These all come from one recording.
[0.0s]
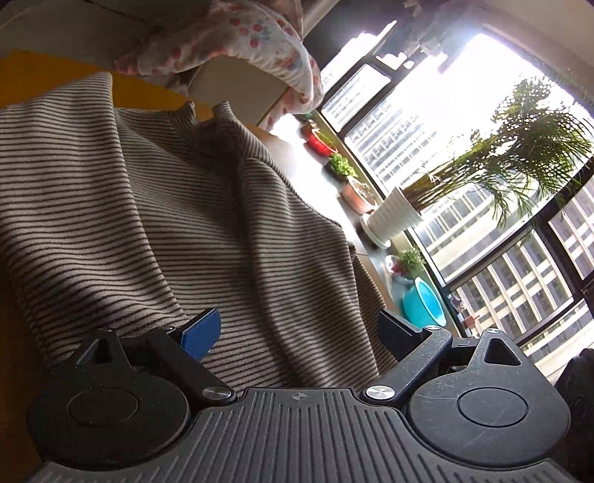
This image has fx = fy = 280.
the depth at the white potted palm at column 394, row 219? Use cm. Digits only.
187

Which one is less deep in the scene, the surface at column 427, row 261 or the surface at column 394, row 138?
surface at column 427, row 261

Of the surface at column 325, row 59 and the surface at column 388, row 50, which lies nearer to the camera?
surface at column 325, row 59

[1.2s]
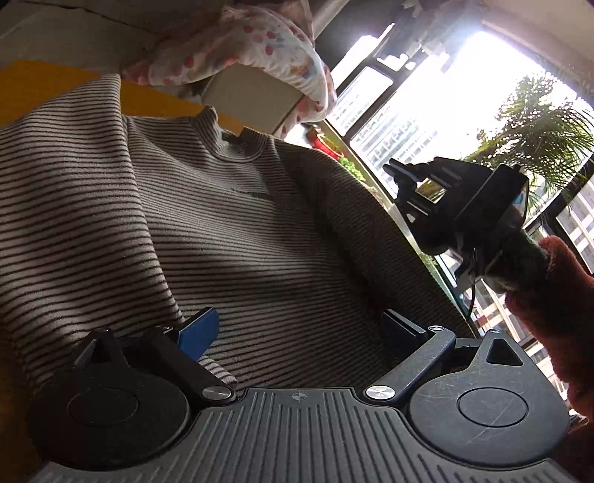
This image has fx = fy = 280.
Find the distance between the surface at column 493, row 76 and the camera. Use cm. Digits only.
150

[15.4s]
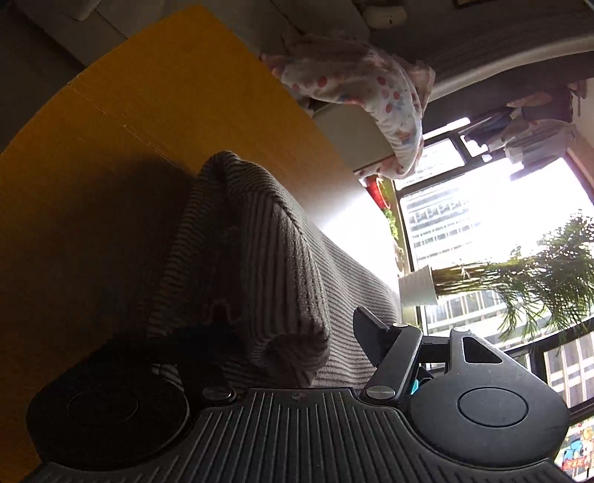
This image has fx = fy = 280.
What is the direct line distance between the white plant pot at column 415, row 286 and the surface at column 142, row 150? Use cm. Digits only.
202

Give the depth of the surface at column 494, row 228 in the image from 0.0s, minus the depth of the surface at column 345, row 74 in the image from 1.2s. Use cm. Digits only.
-127

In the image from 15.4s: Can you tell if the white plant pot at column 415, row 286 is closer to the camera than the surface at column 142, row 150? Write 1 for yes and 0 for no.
0

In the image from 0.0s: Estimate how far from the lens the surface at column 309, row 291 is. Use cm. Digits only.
23

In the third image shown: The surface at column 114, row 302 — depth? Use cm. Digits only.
11

